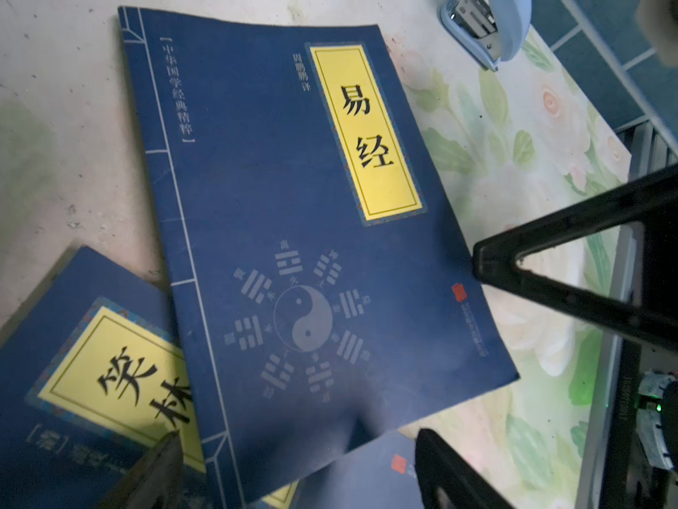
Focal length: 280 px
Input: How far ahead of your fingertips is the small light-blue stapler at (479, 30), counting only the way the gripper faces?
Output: Around 20.1 centimeters to go.
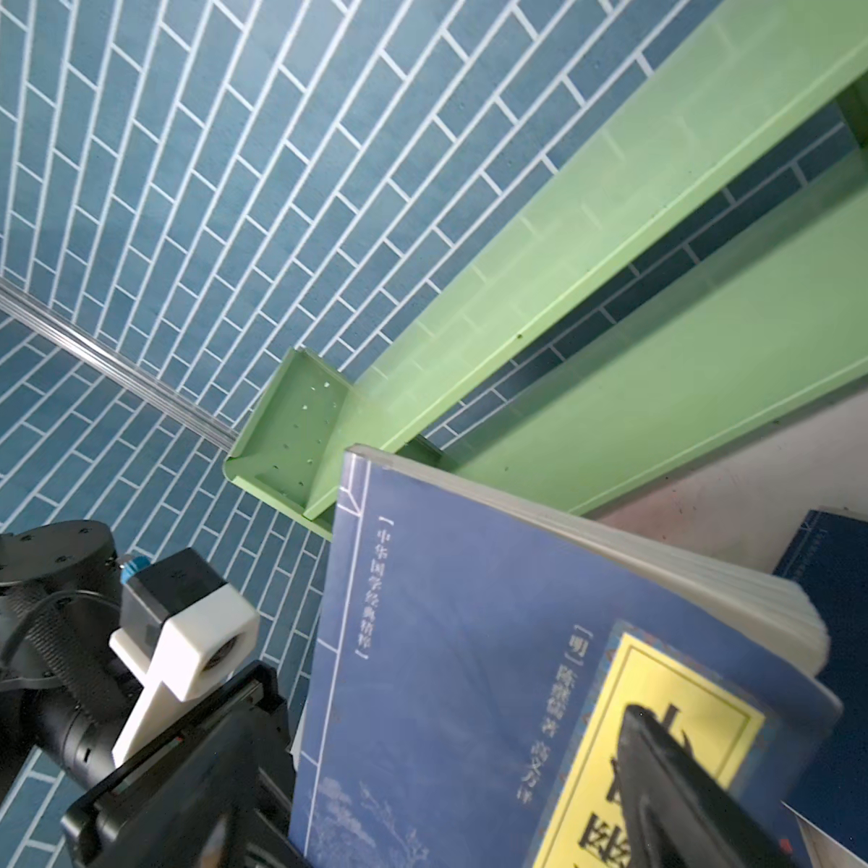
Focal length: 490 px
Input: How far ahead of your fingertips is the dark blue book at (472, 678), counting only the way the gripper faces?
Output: Around 3.4 centimeters to go.
